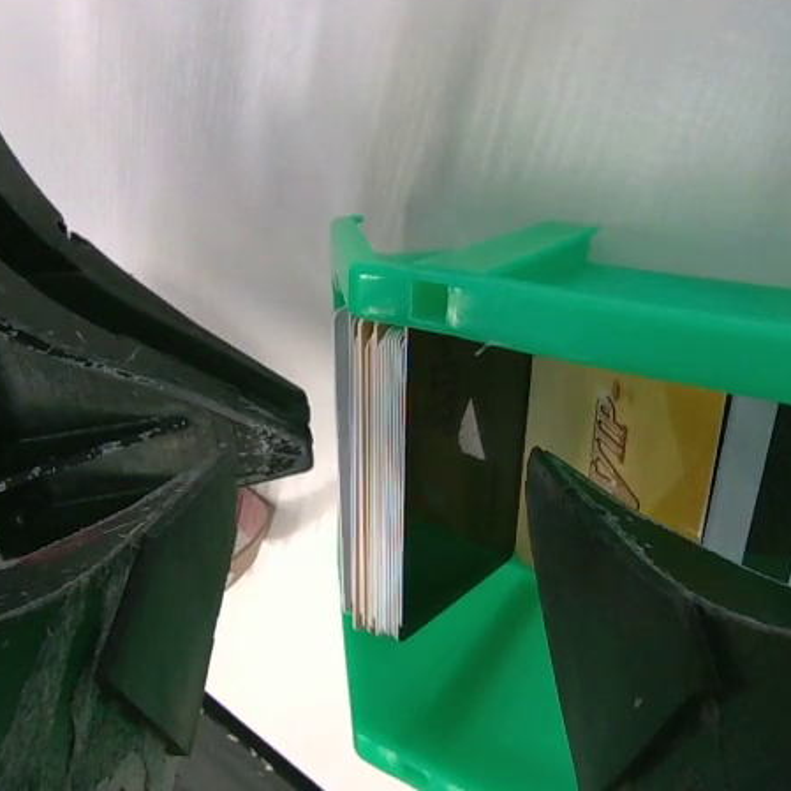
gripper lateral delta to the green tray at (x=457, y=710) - right by 18mm
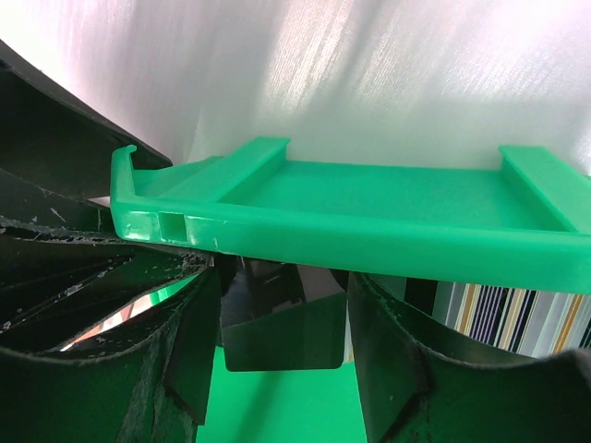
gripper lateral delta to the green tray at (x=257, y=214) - left by 5mm
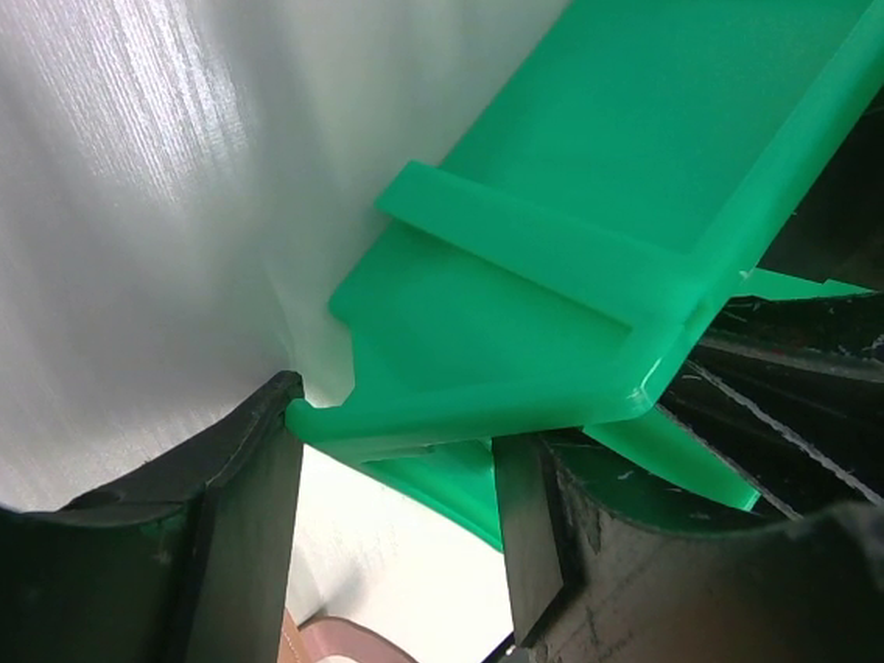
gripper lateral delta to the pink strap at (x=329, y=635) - left by 22mm
